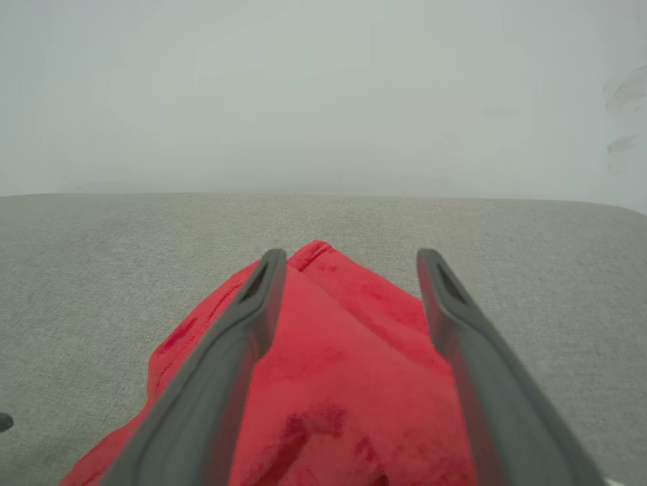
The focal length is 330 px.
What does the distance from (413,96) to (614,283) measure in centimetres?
38.5

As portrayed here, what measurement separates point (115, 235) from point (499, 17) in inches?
22.95

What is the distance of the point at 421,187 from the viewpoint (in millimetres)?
606

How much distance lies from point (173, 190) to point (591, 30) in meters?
0.786

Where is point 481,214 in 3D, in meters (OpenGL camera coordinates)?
(0.192, 0.034, -0.385)

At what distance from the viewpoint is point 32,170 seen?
0.777m

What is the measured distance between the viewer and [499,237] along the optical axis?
0.343 m

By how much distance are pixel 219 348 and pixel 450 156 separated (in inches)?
22.65

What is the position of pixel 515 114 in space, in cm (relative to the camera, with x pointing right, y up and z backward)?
(30.9, 20.7, -49.9)

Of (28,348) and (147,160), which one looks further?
(147,160)

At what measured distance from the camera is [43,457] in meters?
0.210

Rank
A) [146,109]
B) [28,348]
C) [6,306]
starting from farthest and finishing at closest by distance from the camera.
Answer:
[146,109], [6,306], [28,348]

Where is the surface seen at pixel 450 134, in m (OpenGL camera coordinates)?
(0.216, 0.185, -0.540)

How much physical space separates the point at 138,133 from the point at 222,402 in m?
0.729

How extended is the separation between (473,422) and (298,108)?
1.881ft

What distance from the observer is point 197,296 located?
0.304 metres

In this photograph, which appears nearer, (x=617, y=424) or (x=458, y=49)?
(x=617, y=424)

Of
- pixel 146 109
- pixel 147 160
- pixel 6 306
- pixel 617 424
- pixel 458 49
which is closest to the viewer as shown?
pixel 617 424

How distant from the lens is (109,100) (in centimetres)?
62.8

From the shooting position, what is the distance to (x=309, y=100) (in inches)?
21.80

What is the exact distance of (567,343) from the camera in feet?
0.769

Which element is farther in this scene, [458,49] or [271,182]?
[271,182]

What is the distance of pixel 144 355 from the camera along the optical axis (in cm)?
26.0
